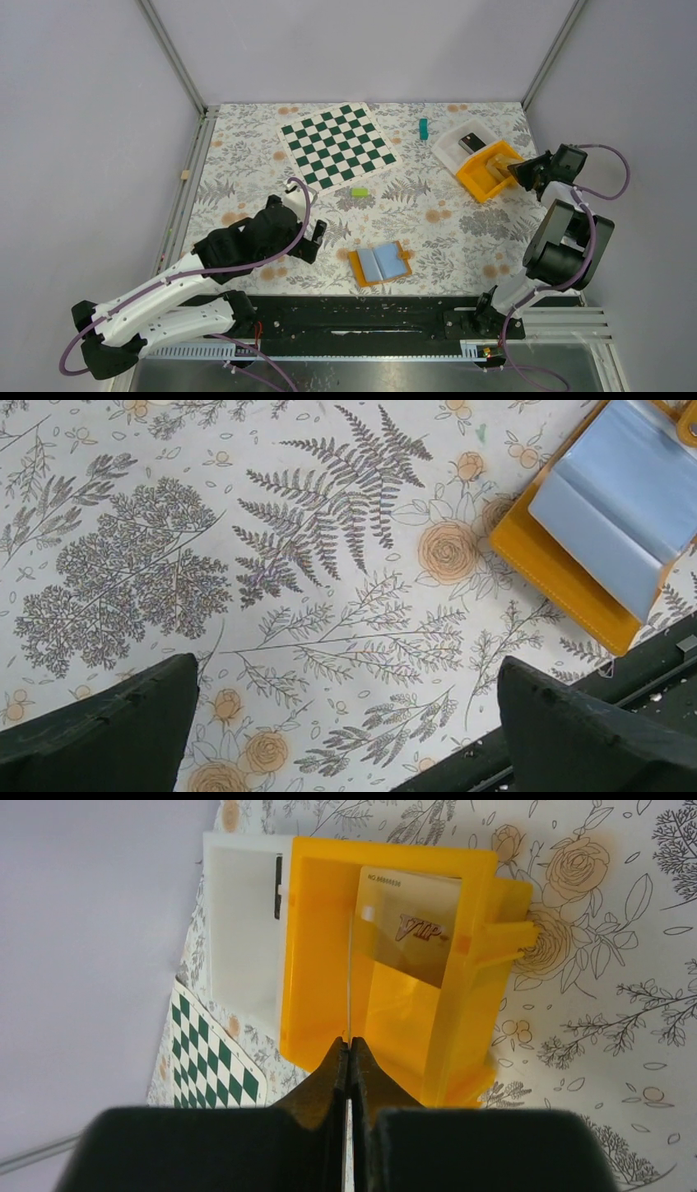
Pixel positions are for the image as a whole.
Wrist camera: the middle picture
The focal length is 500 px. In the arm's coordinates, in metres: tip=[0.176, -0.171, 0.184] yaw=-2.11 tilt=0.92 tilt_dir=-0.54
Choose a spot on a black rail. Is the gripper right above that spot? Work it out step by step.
Black rail: at (673, 704)
Where the gripper would land: (348, 645)
Offset right in the picture ≈ 0.208 m
Offset up in the picture ≈ -0.038 m
Picture right, in the arm's axes = (cos(yaw), sin(yaw)) = (cos(-2.11), sin(-2.11)) = (-0.513, -0.858)
Picture up, in the arm's axes = (-sin(yaw), cos(yaw)) = (0.858, -0.513)
Move = offset right * picture right + offset up * picture up = 0.208 * (-0.513, -0.858) + (-0.038) * (0.858, -0.513) = (-0.139, -0.159) m
New position = tip + move = (0.176, -0.171) + (-0.139, -0.159) = (0.037, -0.330) m
Distance to move = sqrt((-0.139)^2 + (-0.159)^2) = 0.211 m
Lined up (within 0.02 m)? 0.211 >= 0.02, so no
